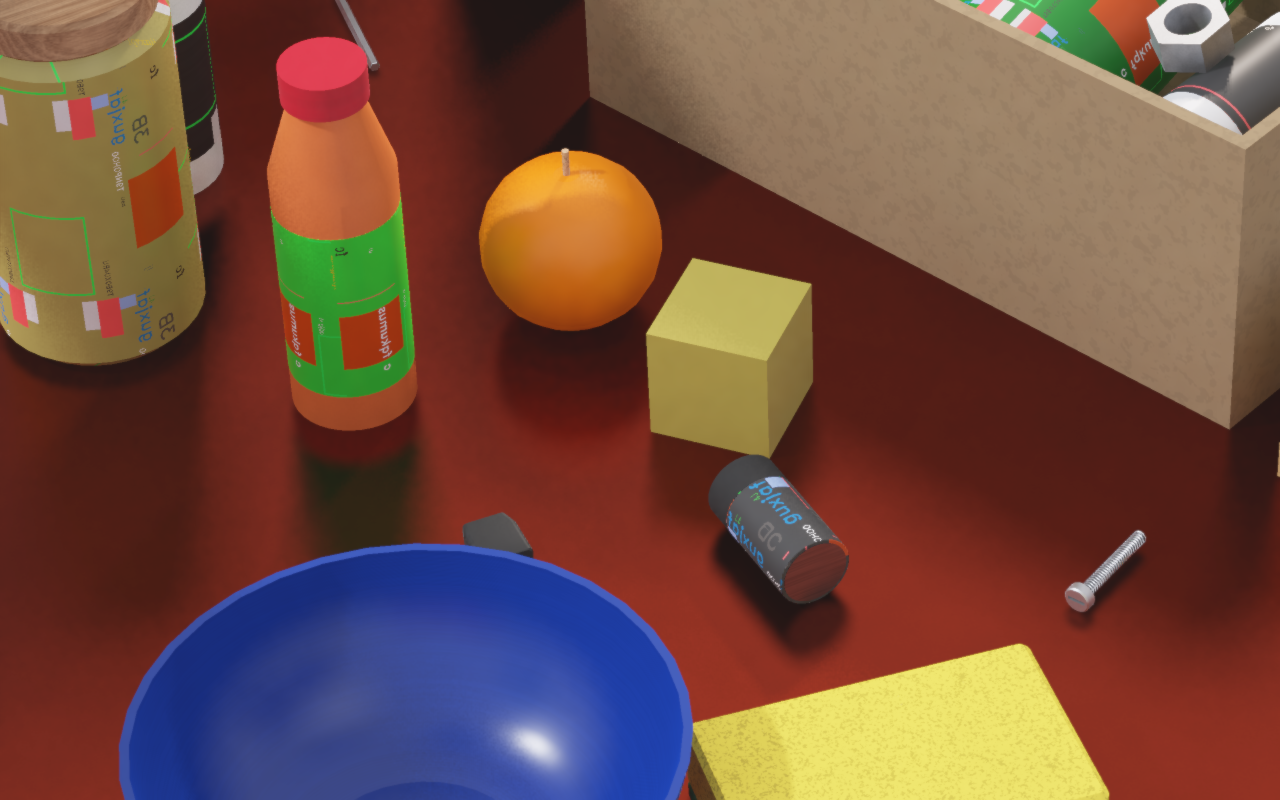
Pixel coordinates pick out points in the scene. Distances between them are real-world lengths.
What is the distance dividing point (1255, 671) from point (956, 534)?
4.58 inches

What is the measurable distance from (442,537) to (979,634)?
186 mm

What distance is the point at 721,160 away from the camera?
171.0 centimetres

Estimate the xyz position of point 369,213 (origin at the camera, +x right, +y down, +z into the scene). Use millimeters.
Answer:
(-90, -62, 1548)

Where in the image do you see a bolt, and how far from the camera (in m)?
(1087, 589), 1.515 m

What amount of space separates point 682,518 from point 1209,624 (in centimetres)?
18.2

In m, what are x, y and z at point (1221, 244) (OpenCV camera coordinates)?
(0.193, -0.052, 1.541)

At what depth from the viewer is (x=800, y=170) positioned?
1680mm

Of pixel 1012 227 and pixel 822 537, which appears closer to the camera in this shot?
pixel 822 537

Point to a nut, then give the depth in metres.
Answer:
(1195, 45), 1.595 metres

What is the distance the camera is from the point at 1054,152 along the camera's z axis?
1.576m

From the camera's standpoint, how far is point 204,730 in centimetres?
144.7

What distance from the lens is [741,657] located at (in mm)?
1509

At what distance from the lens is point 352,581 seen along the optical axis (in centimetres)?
147.0

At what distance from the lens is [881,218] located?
5.450ft

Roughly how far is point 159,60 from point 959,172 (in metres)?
0.281

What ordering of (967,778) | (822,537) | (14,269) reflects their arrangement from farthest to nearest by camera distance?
1. (14,269)
2. (822,537)
3. (967,778)

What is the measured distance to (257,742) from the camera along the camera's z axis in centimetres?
145.9

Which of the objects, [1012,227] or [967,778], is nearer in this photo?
[967,778]
